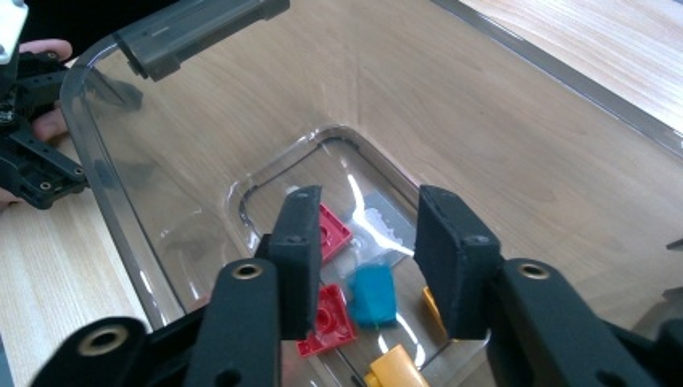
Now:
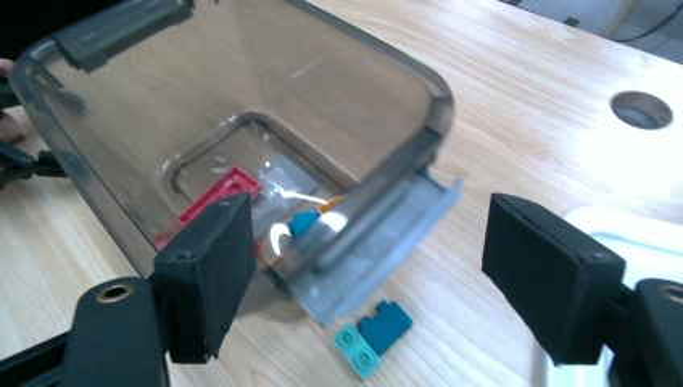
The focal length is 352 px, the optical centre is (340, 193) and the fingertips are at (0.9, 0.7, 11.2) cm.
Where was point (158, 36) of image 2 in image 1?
[243, 30]
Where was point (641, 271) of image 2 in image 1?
out of view
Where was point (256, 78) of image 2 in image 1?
[350, 84]
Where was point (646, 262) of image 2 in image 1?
out of view
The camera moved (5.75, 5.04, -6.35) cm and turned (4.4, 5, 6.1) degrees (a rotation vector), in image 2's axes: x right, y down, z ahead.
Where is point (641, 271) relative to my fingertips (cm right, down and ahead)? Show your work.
Match in image 1: out of view, so can't triangulate
Depth ≈ 23.8 cm
Right of the camera ≈ 20.6 cm
Down from the camera ≈ 5.4 cm
Offset = (right, down, depth) - fingertips = (20.6, 5.4, 23.8) - (0.9, 0.7, 11.2) = (19.7, 4.7, 12.6) cm
Between the fingers? no
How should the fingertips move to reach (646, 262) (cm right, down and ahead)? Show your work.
Match in image 1: out of view, so can't triangulate
Depth ≈ 24.1 cm
Right of the camera ≈ 21.2 cm
Down from the camera ≈ 4.8 cm
Offset = (right, down, depth) - fingertips = (21.2, 4.8, 24.1) - (0.9, 0.7, 11.2) = (20.3, 4.1, 12.9) cm
Between the fingers? no
